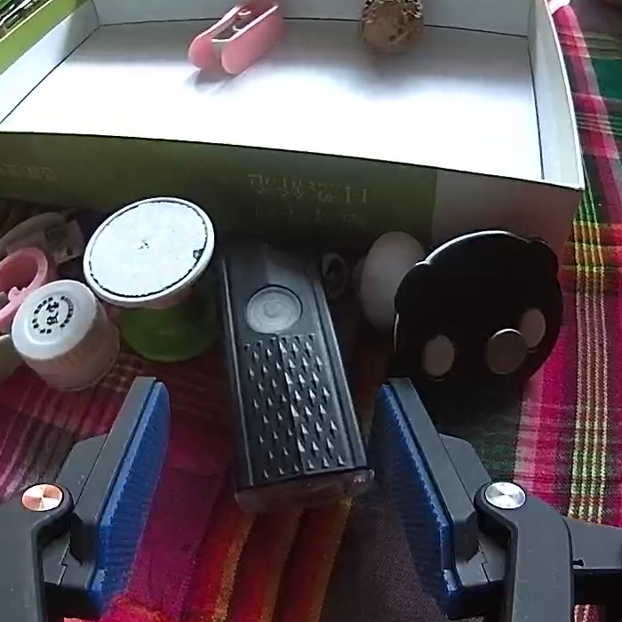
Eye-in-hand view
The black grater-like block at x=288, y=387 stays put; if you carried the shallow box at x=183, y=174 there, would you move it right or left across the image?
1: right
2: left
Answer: 1: right
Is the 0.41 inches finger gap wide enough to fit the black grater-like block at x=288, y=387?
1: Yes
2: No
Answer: 2: No
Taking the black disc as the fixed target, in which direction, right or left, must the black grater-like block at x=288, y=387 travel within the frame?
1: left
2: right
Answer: 2: right
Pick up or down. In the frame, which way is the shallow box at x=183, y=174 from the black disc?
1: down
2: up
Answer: 2: up
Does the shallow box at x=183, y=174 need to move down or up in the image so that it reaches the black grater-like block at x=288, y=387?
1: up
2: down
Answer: 2: down
